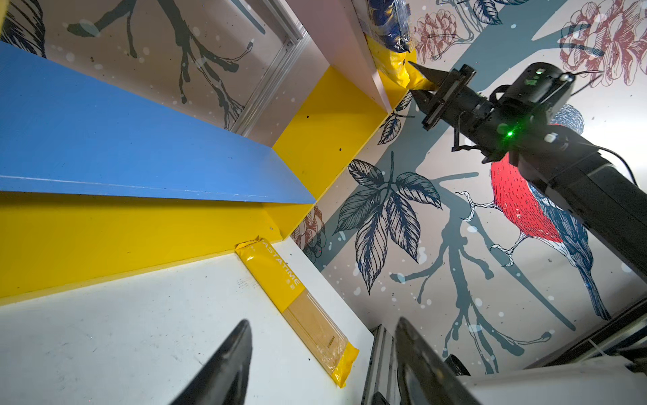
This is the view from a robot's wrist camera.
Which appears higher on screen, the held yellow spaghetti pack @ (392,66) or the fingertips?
The held yellow spaghetti pack @ (392,66) is higher in the camera image.
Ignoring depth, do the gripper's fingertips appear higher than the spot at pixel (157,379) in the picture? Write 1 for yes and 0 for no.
1.
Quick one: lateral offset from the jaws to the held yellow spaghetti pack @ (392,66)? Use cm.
It's 9.6 centimetres right.
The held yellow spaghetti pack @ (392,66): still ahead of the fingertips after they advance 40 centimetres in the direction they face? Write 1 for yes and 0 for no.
0
